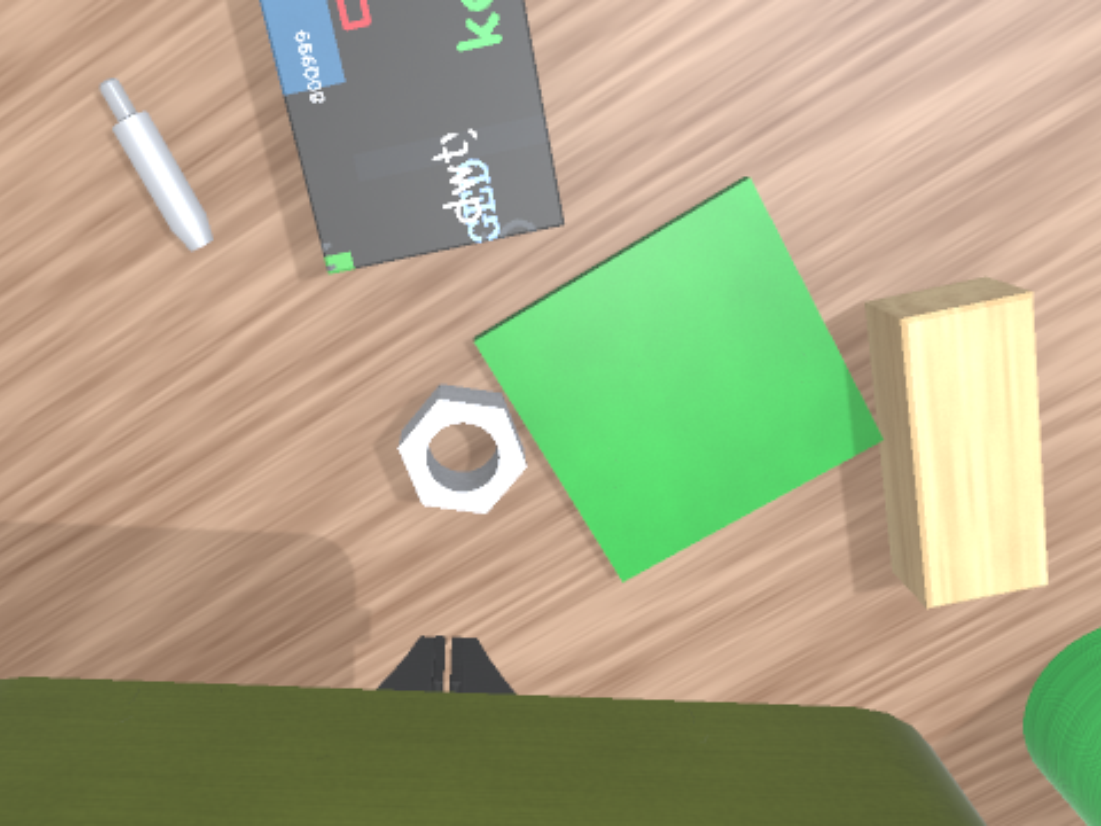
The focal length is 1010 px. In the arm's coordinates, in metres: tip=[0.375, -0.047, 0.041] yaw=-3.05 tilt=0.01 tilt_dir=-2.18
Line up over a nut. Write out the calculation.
Nut: pixel (457, 482)
Spot straight below the gripper: (454, 444)
Error right in the image ~ 0.002 m
Error up in the image ~ -0.008 m
Image right, in the arm's axes = (cos(yaw), sin(yaw)) = (cos(-3.05), sin(-3.05)) = (-0.996, -0.091)
Image up, in the arm's axes = (-sin(yaw), cos(yaw)) = (0.091, -0.996)
Move = error right * image right + error up * image up = 0.002 * (-0.996, -0.091) + (-0.008) * (0.091, -0.996) = (-0.003, 0.008) m
Goal = tip + move = (0.375, -0.047) + (-0.003, 0.008) = (0.372, -0.039) m
Length of the move = sqrt((-0.003)**2 + 0.008**2) = 0.009 m
Lined up before moving (within 0.02 m)? 0.009 < 0.02, so yes
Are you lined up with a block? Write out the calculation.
Block: pixel (959, 439)
Spot straight below the gripper: (454, 444)
Error right in the image ~ 0.139 m
Error up in the image ~ 0.017 m
Image right, in the arm's axes = (cos(yaw), sin(yaw)) = (cos(-3.05), sin(-3.05)) = (-0.996, -0.091)
Image up, in the arm's axes = (-sin(yaw), cos(yaw)) = (0.091, -0.996)
Move = error right * image right + error up * image up = 0.139 * (-0.996, -0.091) + 0.017 * (0.091, -0.996) = (-0.137, -0.030) m
Goal = tip + move = (0.375, -0.047) + (-0.137, -0.030) = (0.238, -0.077) m
Length of the move = sqrt((-0.137)**2 + (-0.030)**2) = 0.140 m
Lined up (within 0.02 m)? 0.140 >= 0.02, so no
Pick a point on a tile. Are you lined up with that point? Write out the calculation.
Tile: pixel (682, 382)
Spot straight below the gripper: (454, 444)
Error right in the image ~ 0.065 m
Error up in the image ~ 0.024 m
Image right, in the arm's axes = (cos(yaw), sin(yaw)) = (cos(-3.05), sin(-3.05)) = (-0.996, -0.091)
Image up, in the arm's axes = (-sin(yaw), cos(yaw)) = (0.091, -0.996)
Move = error right * image right + error up * image up = 0.065 * (-0.996, -0.091) + 0.024 * (0.091, -0.996) = (-0.063, -0.030) m
Goal = tip + move = (0.375, -0.047) + (-0.063, -0.030) = (0.312, -0.077) m
Length of the move = sqrt((-0.063)**2 + (-0.030)**2) = 0.070 m
Lined up (within 0.02 m)? 0.070 >= 0.02, so no
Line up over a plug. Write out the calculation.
Plug: pixel (157, 168)
Spot straight below the gripper: (454, 444)
Error right in the image ~ -0.082 m
Error up in the image ~ 0.077 m
Image right, in the arm's axes = (cos(yaw), sin(yaw)) = (cos(-3.05), sin(-3.05)) = (-0.996, -0.091)
Image up, in the arm's axes = (-sin(yaw), cos(yaw)) = (0.091, -0.996)
Move = error right * image right + error up * image up = -0.082 * (-0.996, -0.091) + 0.077 * (0.091, -0.996) = (0.089, -0.069) m
Goal = tip + move = (0.375, -0.047) + (0.089, -0.069) = (0.464, -0.116) m
Length of the move = sqrt(0.089**2 + (-0.069)**2) = 0.113 m
Lined up before moving (within 0.02 m)? 0.113 >= 0.02, so no
